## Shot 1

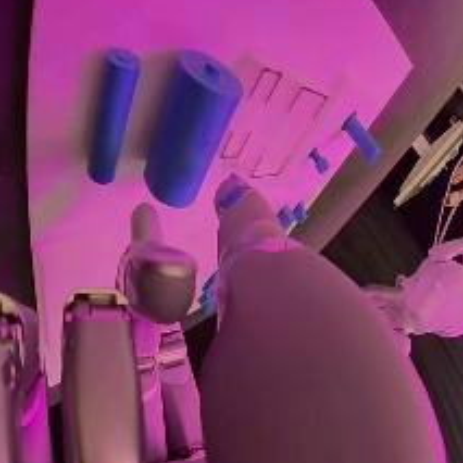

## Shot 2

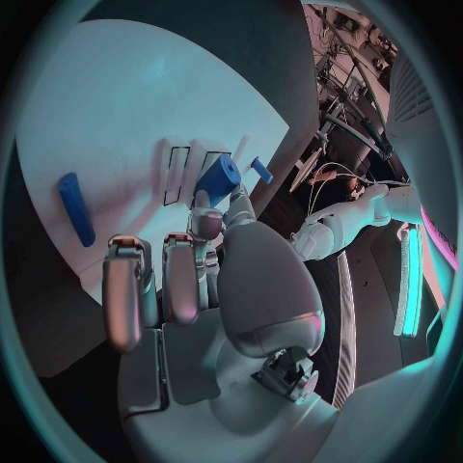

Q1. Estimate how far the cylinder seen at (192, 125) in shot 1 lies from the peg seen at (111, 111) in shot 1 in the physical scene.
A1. ~0.033 m

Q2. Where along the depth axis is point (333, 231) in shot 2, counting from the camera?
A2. It's roughly 0.295 m from the lens.

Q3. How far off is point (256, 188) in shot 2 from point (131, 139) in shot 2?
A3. Close to 0.340 m.

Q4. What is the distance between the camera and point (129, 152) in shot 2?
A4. It's roughly 0.072 m from the lens.

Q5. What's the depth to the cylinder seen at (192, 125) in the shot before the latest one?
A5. Estimated at 0.121 m.

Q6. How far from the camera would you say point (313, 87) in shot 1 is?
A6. 0.182 m from the camera.

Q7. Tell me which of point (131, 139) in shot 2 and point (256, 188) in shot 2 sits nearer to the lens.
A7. Looks like point (131, 139) in shot 2.

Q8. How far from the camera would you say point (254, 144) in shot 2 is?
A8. 0.193 m or so.

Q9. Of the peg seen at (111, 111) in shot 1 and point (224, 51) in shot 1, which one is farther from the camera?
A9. It would be point (224, 51) in shot 1.

